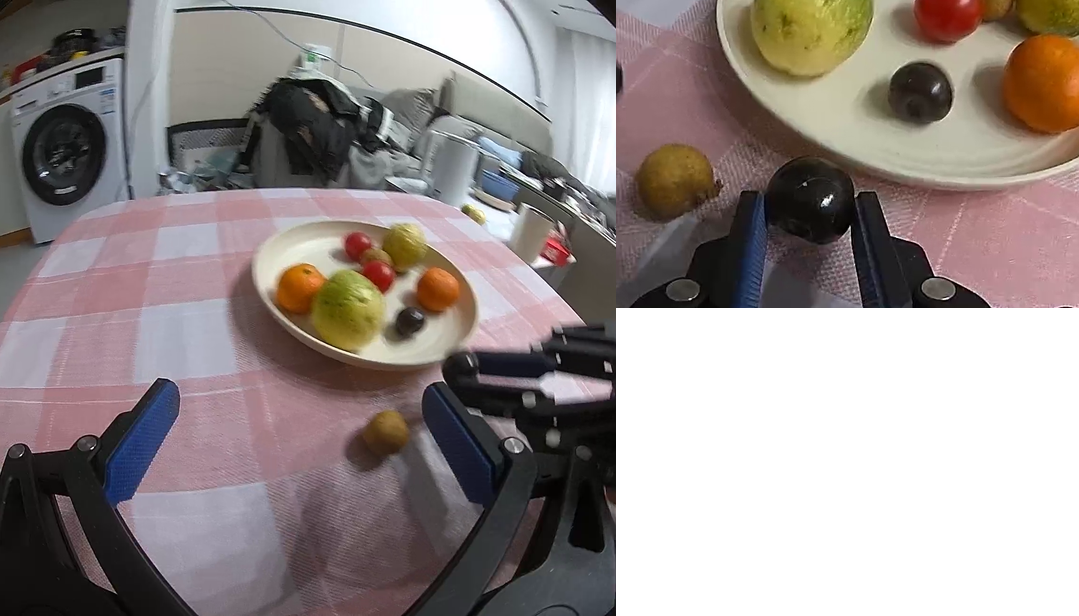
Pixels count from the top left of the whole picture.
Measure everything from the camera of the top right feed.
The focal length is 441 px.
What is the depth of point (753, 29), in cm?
16.8
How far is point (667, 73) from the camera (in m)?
0.196
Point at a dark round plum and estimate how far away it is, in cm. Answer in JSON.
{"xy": [810, 200], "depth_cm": 11.8}
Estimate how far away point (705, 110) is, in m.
0.181
